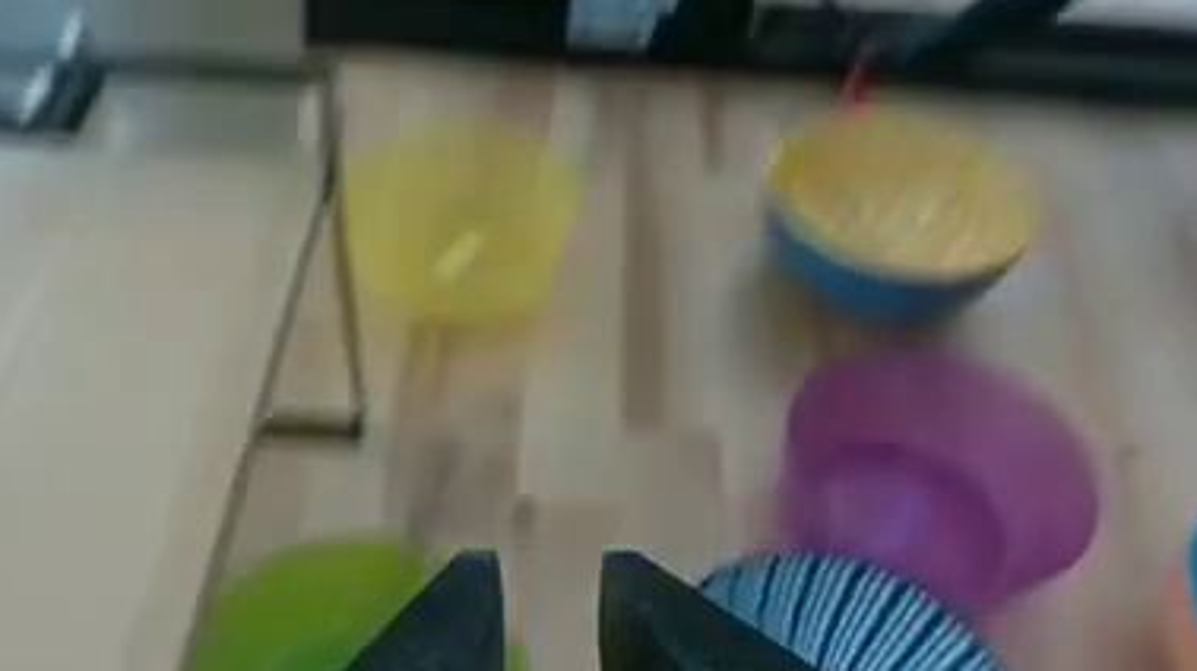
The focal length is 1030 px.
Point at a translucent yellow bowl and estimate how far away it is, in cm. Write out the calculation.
Pixel: (460, 194)
Endpoints: (349, 223), (571, 223)
Apparent size = 571 - 349 = 222 px
Real size: about 11.9 cm
Distance = focal length * real size / apparent size = 1030 * 11.9 / 222 = 55.2 cm
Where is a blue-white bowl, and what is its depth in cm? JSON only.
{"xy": [862, 625], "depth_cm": 35.4}
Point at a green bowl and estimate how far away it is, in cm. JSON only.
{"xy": [318, 596], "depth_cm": 38.2}
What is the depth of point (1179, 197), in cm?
57.3
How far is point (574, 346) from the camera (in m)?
0.498
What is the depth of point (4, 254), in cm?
31.9
